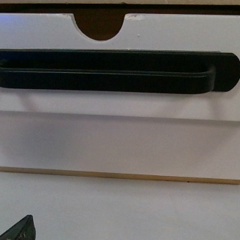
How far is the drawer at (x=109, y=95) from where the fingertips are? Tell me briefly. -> Roughly 16.7 cm.
